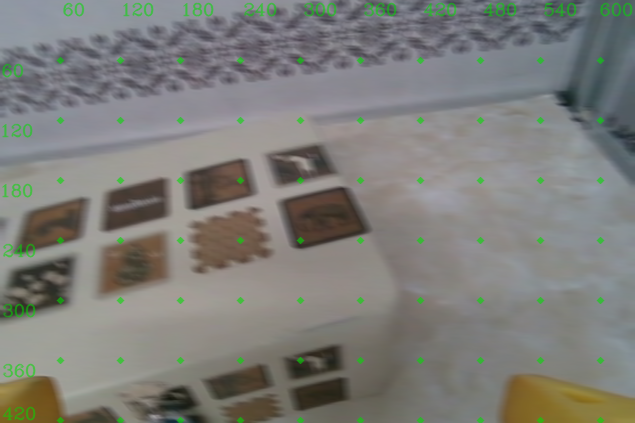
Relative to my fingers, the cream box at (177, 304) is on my left.
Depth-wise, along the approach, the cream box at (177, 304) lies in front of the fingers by 10.6 cm.
